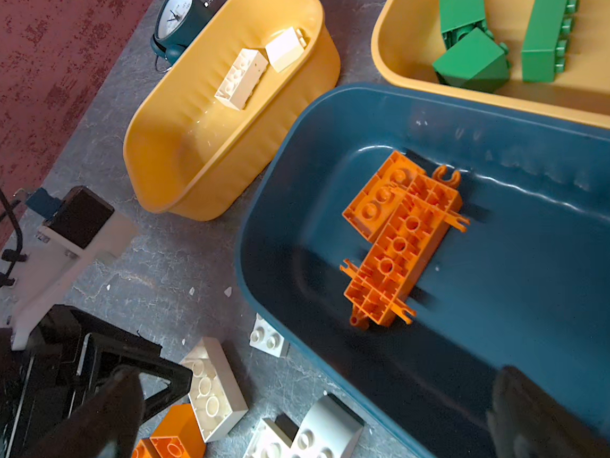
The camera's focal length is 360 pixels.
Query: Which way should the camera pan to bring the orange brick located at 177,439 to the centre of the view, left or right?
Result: Left.
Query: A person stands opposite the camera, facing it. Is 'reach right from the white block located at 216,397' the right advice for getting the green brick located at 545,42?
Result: No.
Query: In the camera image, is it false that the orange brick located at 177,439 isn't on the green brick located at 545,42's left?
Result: Yes.
